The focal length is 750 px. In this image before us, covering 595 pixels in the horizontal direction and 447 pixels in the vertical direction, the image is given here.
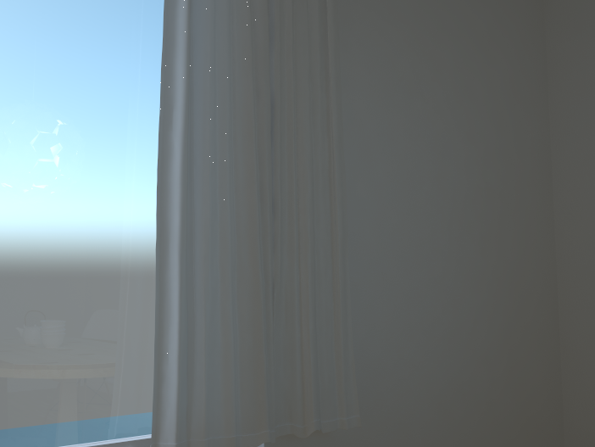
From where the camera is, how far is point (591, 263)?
348cm

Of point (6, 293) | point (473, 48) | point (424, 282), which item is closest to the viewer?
point (6, 293)

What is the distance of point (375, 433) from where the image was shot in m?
2.84

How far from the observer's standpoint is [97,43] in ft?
7.71

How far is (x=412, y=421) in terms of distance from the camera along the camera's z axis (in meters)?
2.96

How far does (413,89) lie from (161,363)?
1552 millimetres

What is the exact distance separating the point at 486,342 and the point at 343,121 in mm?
1175

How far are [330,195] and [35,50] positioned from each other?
1113mm

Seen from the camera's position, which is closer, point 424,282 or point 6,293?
point 6,293

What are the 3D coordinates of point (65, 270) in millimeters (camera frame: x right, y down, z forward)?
(-696, 139, 2252)

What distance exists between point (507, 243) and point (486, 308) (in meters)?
0.33

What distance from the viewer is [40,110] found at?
2.23m

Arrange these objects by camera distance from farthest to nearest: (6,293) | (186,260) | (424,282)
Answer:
(424,282), (186,260), (6,293)

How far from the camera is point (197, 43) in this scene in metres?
2.42

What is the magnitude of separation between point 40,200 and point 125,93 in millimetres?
450

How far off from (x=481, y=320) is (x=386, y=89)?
1.08 metres

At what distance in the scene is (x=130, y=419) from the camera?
2351 mm

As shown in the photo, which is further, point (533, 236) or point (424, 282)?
point (533, 236)

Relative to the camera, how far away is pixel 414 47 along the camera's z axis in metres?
3.11

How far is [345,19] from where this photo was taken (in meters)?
2.88

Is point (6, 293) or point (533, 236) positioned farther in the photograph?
point (533, 236)

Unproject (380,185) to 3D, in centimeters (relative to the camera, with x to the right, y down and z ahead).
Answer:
(33, -15, 295)

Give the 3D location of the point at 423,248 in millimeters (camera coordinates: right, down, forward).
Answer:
(511, 99, 3067)
